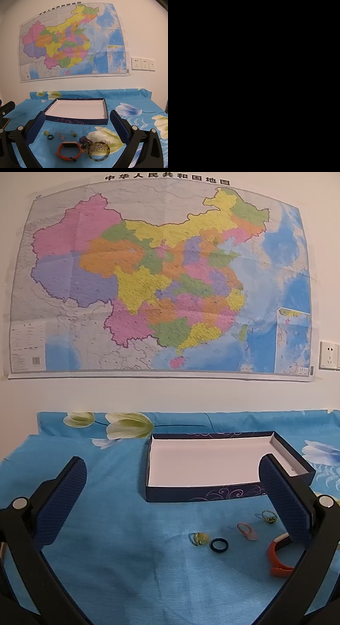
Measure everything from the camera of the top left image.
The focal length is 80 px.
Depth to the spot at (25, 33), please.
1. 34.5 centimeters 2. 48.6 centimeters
2
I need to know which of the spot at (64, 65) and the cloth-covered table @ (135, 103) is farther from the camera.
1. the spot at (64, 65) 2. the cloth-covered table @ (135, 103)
1
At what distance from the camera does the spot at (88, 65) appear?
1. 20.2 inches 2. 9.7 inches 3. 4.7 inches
1
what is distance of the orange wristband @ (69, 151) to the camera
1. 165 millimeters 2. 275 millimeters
1
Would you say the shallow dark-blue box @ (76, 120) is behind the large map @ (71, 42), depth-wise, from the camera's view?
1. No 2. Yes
1
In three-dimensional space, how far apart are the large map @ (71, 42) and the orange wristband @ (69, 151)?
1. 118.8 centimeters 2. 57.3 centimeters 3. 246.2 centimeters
2
